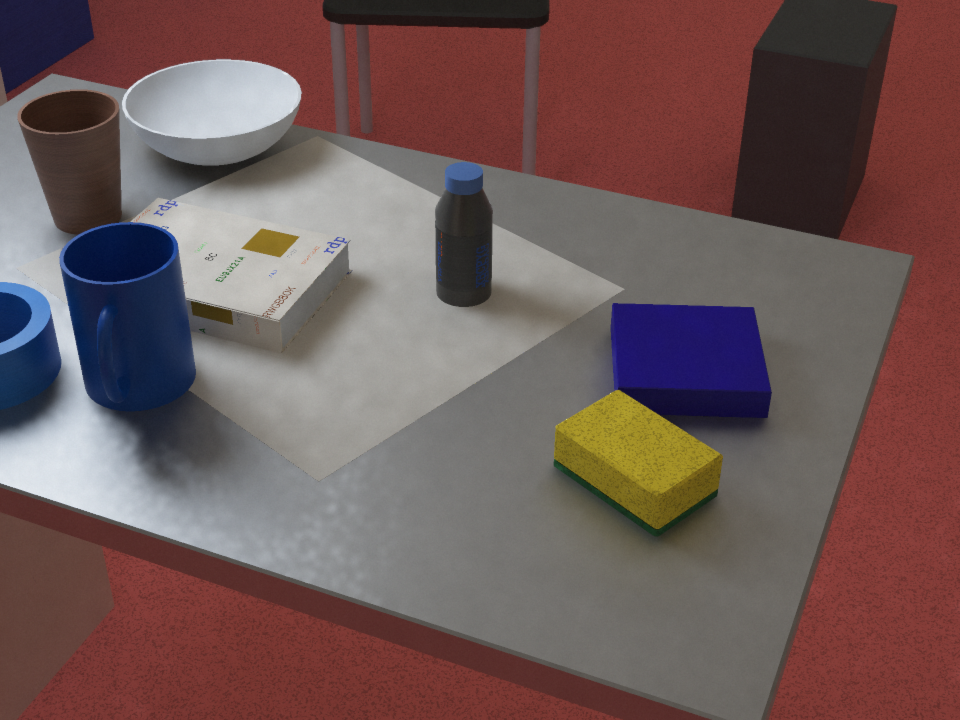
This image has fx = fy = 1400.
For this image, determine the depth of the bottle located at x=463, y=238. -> The depth is 1111 millimeters.
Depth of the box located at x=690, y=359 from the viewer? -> That's 1052 millimeters.
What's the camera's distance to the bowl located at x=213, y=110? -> That's 1408 millimeters.
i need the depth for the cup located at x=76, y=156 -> It's roughly 1181 millimeters from the lens.
